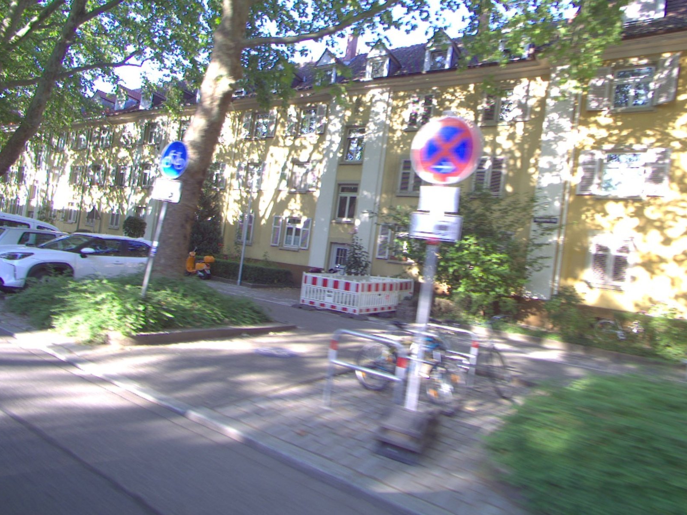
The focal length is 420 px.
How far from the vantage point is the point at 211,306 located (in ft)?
27.0

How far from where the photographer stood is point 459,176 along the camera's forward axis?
370 centimetres

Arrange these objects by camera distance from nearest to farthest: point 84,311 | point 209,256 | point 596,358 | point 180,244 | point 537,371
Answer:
point 84,311 < point 537,371 < point 180,244 < point 596,358 < point 209,256

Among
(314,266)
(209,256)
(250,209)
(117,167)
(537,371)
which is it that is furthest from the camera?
(117,167)

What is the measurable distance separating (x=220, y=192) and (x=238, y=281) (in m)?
6.56

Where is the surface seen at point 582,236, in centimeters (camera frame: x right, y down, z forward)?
(840, -71, 1445)

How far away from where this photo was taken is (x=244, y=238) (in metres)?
24.6

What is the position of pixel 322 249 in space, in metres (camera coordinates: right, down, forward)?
(-1.02, -0.36, 21.23)

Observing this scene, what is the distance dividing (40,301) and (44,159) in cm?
3953

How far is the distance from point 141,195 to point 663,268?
30.2m

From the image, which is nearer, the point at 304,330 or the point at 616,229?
the point at 304,330

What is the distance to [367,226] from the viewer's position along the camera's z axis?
19.8 m

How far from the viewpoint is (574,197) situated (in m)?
14.7

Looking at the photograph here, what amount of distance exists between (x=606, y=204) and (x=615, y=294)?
2.97 m

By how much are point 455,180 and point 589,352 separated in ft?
32.2

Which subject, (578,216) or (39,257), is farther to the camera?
(578,216)

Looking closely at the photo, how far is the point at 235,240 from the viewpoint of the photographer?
72.6 feet

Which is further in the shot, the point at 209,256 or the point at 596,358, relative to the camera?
the point at 209,256

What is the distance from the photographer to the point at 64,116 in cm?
2370

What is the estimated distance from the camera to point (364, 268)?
18271 millimetres

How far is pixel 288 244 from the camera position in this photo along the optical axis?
23047 mm

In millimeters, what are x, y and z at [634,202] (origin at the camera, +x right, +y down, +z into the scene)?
(9745, -1778, 13683)

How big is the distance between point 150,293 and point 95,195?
3166cm
